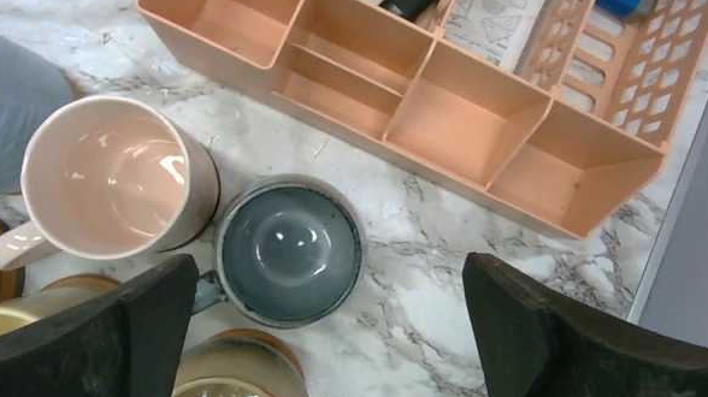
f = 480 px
Camera view: the grey-teal cup seen at (13,89) left or right of the gripper?
Answer:
left
How far must the jaws travel forward to reach the level of the grey-teal cup seen at (13,89)?
Answer:
13.6 cm
